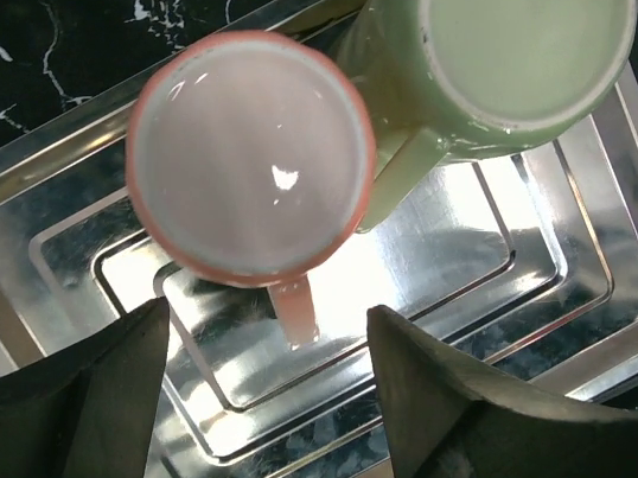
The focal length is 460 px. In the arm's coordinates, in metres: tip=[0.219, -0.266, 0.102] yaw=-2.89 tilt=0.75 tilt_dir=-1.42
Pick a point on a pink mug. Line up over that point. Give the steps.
Pink mug: pixel (249, 159)
Going straight down, the gripper lands at: (268, 305)
Gap right in the picture: about -0.007 m
Gap up in the picture: about 0.047 m
Picture right, in the arm's axes = (cos(yaw), sin(yaw)) = (cos(-2.89), sin(-2.89)) = (-0.969, -0.249)
Picture up, in the arm's axes = (-sin(yaw), cos(yaw)) = (0.249, -0.969)
Move = gap right * picture right + gap up * picture up = -0.007 * (-0.969, -0.249) + 0.047 * (0.249, -0.969) = (0.018, -0.044) m
New position = tip + move = (0.219, -0.266) + (0.018, -0.044) = (0.237, -0.310) m
Distance to move = sqrt(0.018^2 + (-0.044)^2) = 0.048 m
Lined up before the move (within 0.02 m)? 0.048 >= 0.02, so no
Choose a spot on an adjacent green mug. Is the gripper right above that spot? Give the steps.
Adjacent green mug: pixel (512, 34)
Going straight down, the gripper lands at: (268, 305)
Gap right in the picture: about 0.074 m
Gap up in the picture: about 0.087 m
Picture right, in the arm's axes = (cos(yaw), sin(yaw)) = (cos(-2.89), sin(-2.89)) = (-0.969, -0.249)
Picture up, in the arm's axes = (-sin(yaw), cos(yaw)) = (0.249, -0.969)
Move = gap right * picture right + gap up * picture up = 0.074 * (-0.969, -0.249) + 0.087 * (0.249, -0.969) = (-0.050, -0.103) m
New position = tip + move = (0.219, -0.266) + (-0.050, -0.103) = (0.169, -0.369) m
Distance to move = sqrt((-0.050)^2 + (-0.103)^2) = 0.114 m
Lined up (within 0.02 m)? 0.114 >= 0.02, so no
